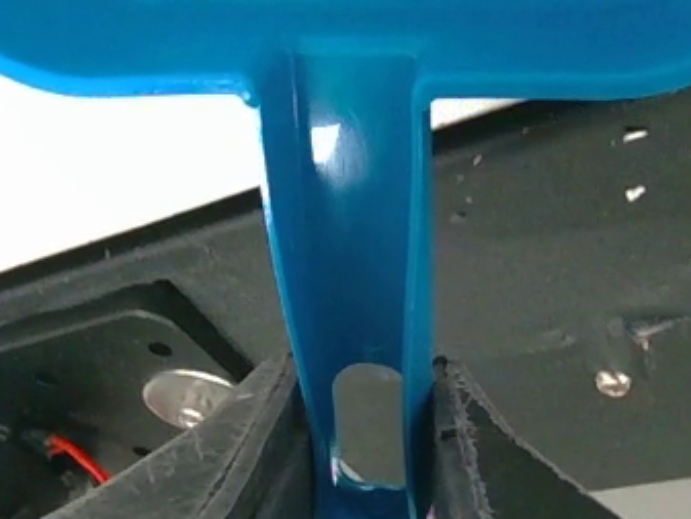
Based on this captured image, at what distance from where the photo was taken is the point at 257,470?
0.307ft

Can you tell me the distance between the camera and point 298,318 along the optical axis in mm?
116

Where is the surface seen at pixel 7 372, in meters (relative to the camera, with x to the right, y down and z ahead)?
(-0.090, 0.030, 0.242)

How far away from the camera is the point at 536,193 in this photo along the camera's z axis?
0.576 feet

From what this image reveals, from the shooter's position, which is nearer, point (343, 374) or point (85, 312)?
point (343, 374)

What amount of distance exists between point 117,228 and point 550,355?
10.6 cm

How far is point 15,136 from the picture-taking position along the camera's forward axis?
190 millimetres

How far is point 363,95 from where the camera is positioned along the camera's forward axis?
0.341 feet

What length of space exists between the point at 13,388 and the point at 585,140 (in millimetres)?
169

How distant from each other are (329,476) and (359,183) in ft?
0.142

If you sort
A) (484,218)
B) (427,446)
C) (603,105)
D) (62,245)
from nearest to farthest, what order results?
1. (427,446)
2. (603,105)
3. (484,218)
4. (62,245)

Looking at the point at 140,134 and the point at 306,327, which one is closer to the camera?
the point at 306,327

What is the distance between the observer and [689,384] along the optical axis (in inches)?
8.31

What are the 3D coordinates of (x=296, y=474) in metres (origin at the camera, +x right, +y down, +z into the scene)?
(-0.006, 0.026, 0.107)

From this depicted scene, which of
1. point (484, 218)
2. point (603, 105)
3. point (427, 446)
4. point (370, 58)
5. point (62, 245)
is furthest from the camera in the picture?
point (62, 245)

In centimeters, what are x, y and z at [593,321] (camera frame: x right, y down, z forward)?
(5.7, 1.4, 20.0)

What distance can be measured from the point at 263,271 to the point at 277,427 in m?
0.101

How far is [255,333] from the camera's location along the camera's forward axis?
0.226 meters

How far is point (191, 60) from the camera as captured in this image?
0.351 feet

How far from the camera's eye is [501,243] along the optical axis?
7.36 inches

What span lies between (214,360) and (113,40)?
0.410 ft

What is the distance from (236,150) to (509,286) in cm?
6.6

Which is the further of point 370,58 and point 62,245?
point 62,245
